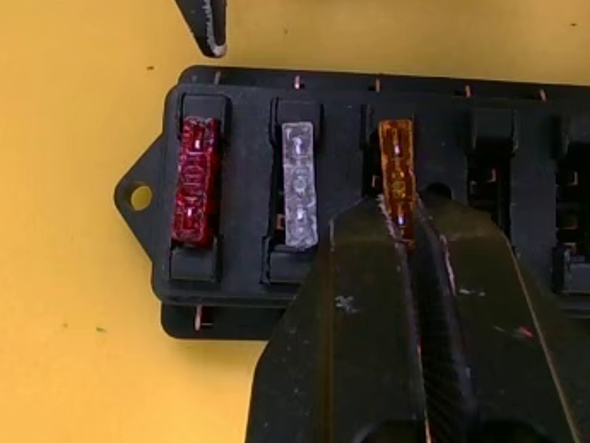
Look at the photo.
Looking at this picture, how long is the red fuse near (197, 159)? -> 0.019 m.
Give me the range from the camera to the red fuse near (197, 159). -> 0.101 m.
